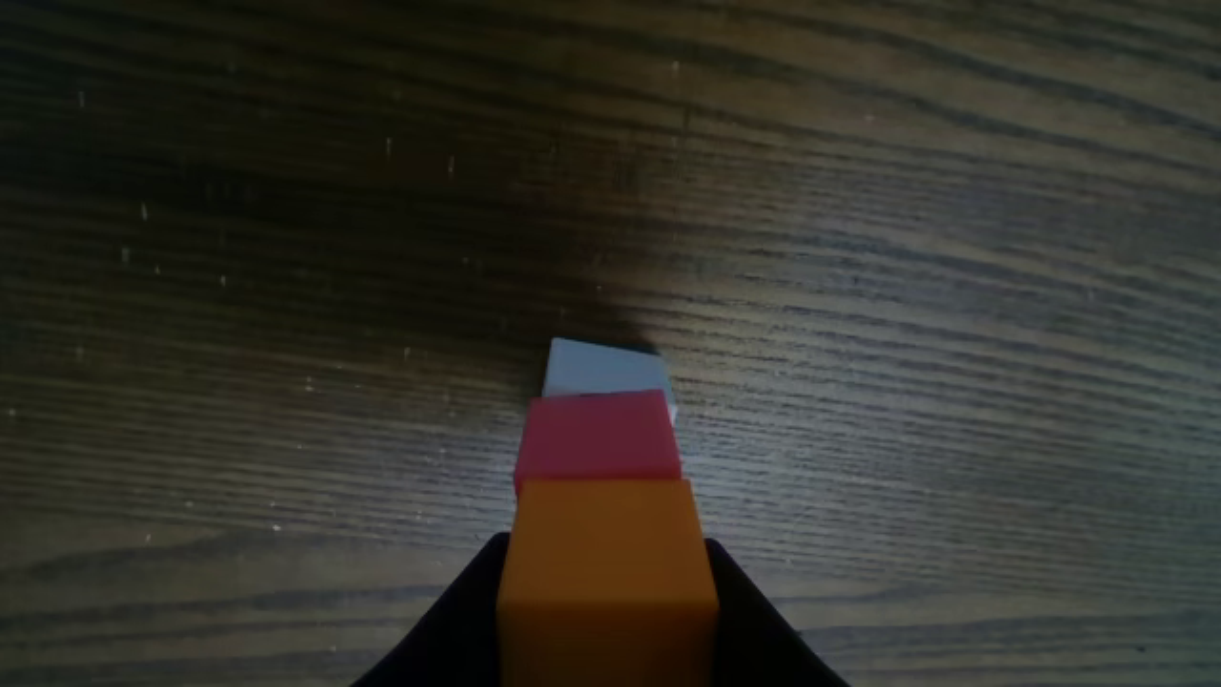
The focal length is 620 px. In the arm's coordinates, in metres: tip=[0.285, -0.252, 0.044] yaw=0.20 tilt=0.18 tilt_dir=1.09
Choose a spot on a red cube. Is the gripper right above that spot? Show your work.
Red cube: pixel (596, 439)
Where the gripper would land: (587, 419)
Error right in the picture ≈ 0.000 m
Error up in the picture ≈ 0.017 m, after correcting for the viewing angle (in raw pixels, the point is below the landing spot)
Picture right, in the arm's axes = (cos(yaw), sin(yaw)) = (cos(0.20), sin(0.20)) = (0.980, 0.199)
Picture up, in the arm's axes = (-sin(yaw), cos(yaw)) = (-0.199, 0.980)
Move = error right × picture right + error up × picture up = 0.000 × (0.980, 0.199) + 0.017 × (-0.199, 0.980) = (-0.003, 0.017) m
Target = tip + move = (0.285, -0.252) + (-0.003, 0.017) = (0.282, -0.235) m
Length of the move = √((-0.003)² + 0.017²) = 0.017 m
Lined up (within 0.02 m)? 0.017 < 0.02, so yes
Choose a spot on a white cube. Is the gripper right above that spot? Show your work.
White cube: pixel (607, 369)
Where the gripper would land: (587, 419)
Error right in the picture ≈ 0.004 m
Error up in the picture ≈ 0.016 m
Picture right, in the arm's axes = (cos(yaw), sin(yaw)) = (cos(0.20), sin(0.20)) = (0.980, 0.199)
Picture up, in the arm's axes = (-sin(yaw), cos(yaw)) = (-0.199, 0.980)
Move = error right × picture right + error up × picture up = 0.004 × (0.980, 0.199) + 0.016 × (-0.199, 0.980) = (0.001, 0.016) m
Target = tip + move = (0.285, -0.252) + (0.001, 0.016) = (0.286, -0.236) m
Length of the move = √(0.001² + 0.016²) = 0.016 m
Lined up (within 0.02 m)? 0.016 < 0.02, so yes
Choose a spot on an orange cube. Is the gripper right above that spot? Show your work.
Orange cube: pixel (607, 592)
Where the gripper would land: (587, 419)
Error right in the picture ≈ 0.000 m
Error up in the picture ≈ 0.014 m, after correcting for the viewing angle (in raw pixels, the point is below the landing spot)
Picture right, in the arm's axes = (cos(yaw), sin(yaw)) = (cos(0.20), sin(0.20)) = (0.980, 0.199)
Picture up, in the arm's axes = (-sin(yaw), cos(yaw)) = (-0.199, 0.980)
Move = error right × picture right + error up × picture up = 0.000 × (0.980, 0.199) + 0.014 × (-0.199, 0.980) = (-0.003, 0.014) m
Target = tip + move = (0.285, -0.252) + (-0.003, 0.014) = (0.282, -0.238) m
Length of the move = √((-0.003)² + 0.014²) = 0.014 m
Lined up (within 0.02 m)? 0.014 < 0.02, so yes
